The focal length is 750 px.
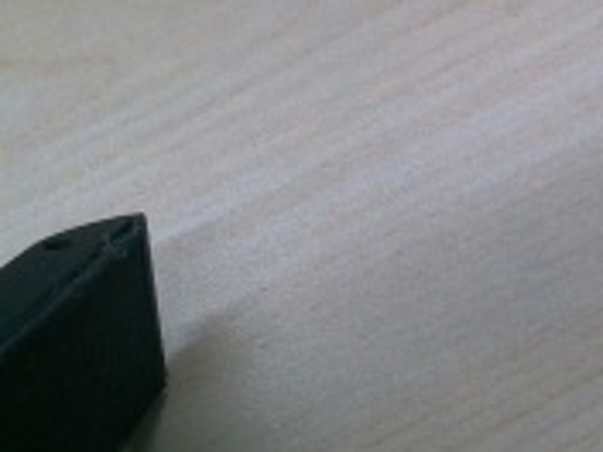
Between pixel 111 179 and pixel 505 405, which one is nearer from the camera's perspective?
pixel 505 405

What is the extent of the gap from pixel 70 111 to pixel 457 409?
0.256 ft

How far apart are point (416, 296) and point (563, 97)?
41 millimetres

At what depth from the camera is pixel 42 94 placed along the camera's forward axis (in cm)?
13.1

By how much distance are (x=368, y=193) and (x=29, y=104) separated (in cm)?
5.8

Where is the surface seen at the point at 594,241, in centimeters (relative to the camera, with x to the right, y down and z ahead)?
(4.2, 0.2, 10.2)

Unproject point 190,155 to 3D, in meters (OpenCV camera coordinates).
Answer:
(-0.017, -0.011, 0.121)

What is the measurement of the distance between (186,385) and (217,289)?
0.046ft

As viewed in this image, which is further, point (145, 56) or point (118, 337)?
point (145, 56)

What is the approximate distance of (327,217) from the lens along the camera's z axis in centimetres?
11.2

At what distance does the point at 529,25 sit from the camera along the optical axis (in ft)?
0.394

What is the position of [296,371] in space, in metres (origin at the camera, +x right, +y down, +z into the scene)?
(0.000, 0.020, 0.103)

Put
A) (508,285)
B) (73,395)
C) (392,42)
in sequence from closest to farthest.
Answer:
(73,395) → (508,285) → (392,42)

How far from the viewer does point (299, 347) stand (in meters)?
0.105

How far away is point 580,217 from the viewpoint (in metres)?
0.104

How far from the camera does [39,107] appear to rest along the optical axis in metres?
0.130

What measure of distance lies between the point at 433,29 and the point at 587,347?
59 mm

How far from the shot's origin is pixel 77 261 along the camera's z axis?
0.081 m

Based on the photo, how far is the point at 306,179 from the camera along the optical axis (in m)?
0.115

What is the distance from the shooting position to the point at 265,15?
0.130m

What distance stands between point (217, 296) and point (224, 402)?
0.015 meters

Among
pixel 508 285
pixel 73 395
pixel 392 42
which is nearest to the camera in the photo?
pixel 73 395

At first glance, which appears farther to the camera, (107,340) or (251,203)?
(251,203)
